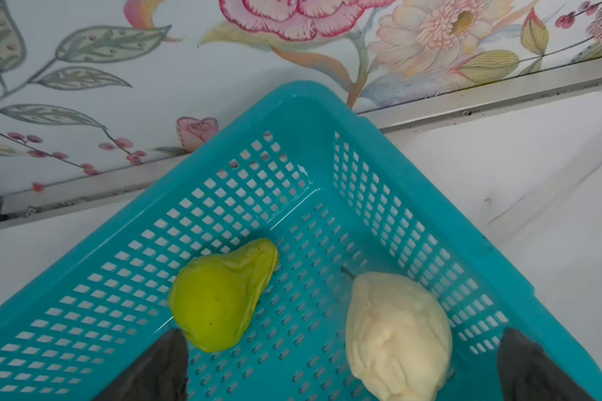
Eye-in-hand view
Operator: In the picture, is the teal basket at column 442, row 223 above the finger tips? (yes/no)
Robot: Yes.
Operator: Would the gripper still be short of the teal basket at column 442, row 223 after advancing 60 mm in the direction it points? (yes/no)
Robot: Yes.
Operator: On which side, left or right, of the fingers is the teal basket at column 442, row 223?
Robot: Right.
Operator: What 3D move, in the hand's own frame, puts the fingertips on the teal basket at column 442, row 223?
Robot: Right: 57 mm / down: 35 mm / forward: 99 mm.
